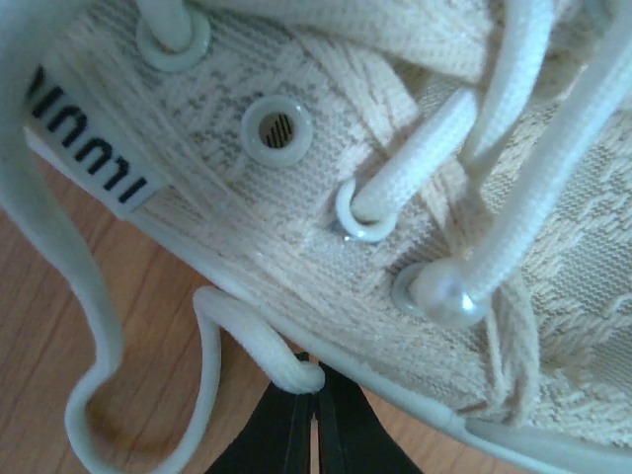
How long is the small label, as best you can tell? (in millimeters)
approximately 27 mm
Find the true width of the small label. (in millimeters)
approximately 11 mm
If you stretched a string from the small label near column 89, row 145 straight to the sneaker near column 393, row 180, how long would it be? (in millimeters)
approximately 53 mm
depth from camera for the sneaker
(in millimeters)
approximately 64 mm
